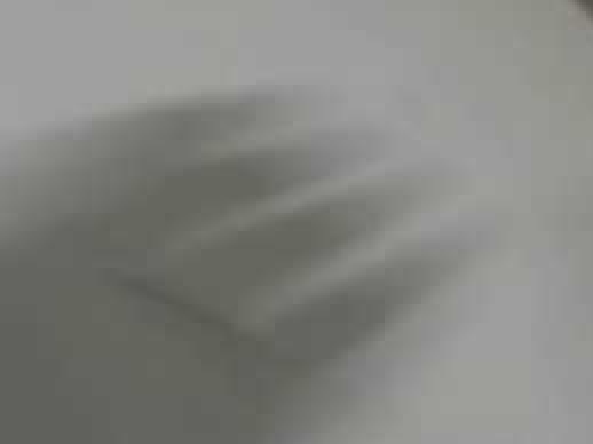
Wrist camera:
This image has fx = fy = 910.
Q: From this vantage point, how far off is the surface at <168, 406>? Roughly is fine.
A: approx. 0.20 m
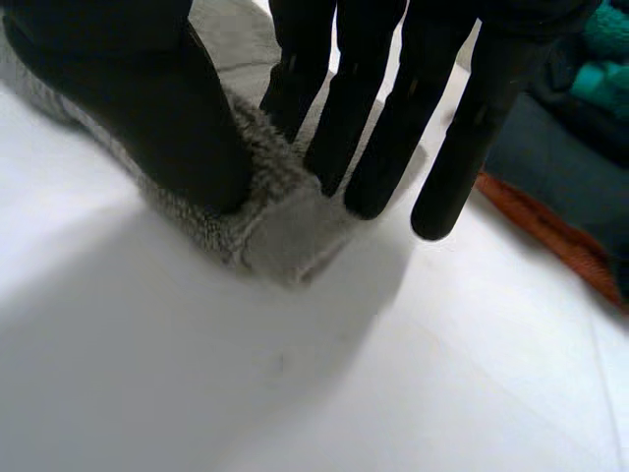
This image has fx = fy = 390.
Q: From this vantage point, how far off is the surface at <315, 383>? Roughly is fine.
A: approx. 0.11 m
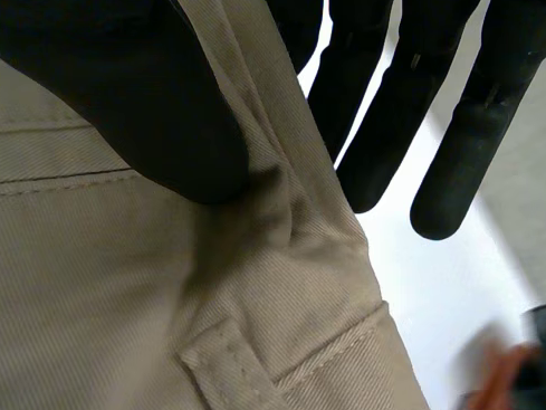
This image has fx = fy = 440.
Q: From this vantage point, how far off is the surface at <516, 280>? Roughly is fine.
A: approx. 0.55 m
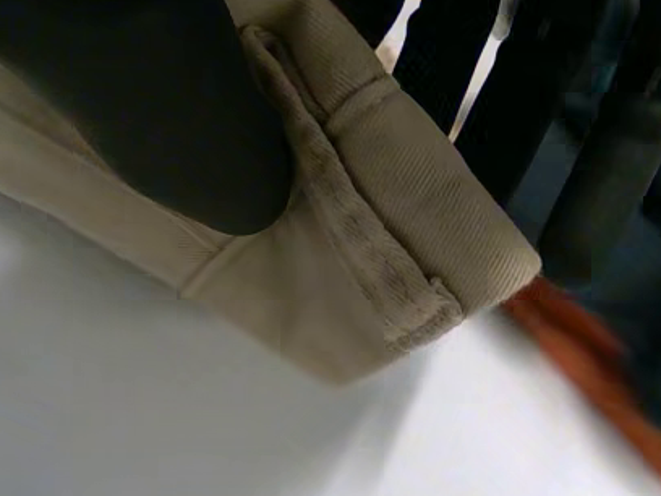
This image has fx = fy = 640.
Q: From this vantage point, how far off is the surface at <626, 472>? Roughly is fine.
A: approx. 0.26 m
